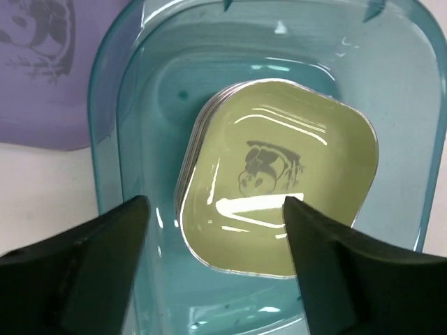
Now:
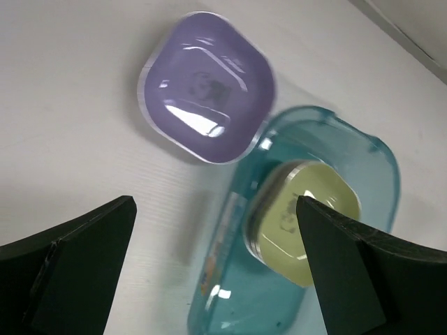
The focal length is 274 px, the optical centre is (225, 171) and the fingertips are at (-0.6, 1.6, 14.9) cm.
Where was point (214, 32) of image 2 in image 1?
out of view
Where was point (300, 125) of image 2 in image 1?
[184, 20]
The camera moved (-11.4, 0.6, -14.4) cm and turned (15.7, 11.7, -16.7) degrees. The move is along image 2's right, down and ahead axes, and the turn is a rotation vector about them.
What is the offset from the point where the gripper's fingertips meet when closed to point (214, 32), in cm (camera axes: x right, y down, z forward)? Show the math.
Match in image 1: out of view, so can't triangulate
Depth by eye ≈ 30.0 cm
Right of the camera ≈ -1.3 cm
Down from the camera ≈ -15.4 cm
From the fingertips = (right, down, depth) − fingertips = (-1.3, -15.4, 30.0) − (-0.6, 1.6, 14.9) = (-0.7, -17.0, 15.1) cm
Would closing now pinch that exact spot? no
